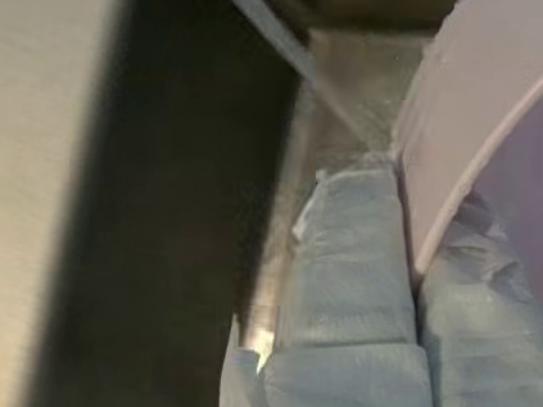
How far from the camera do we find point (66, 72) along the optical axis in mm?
525

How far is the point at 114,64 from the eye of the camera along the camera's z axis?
52.1 cm

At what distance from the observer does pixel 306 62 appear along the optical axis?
653 millimetres

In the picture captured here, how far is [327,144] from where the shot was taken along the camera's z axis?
64.4 centimetres

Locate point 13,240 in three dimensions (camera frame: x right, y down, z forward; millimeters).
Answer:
(-156, 23, 513)

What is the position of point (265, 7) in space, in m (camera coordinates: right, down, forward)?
(-0.004, -0.142, 0.609)

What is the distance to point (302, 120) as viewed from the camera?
2.150 ft

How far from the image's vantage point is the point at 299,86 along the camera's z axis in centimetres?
65.9

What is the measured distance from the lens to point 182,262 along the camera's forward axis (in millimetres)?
569

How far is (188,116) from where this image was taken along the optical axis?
56.7cm

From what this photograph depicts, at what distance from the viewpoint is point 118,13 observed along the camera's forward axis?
20.66 inches
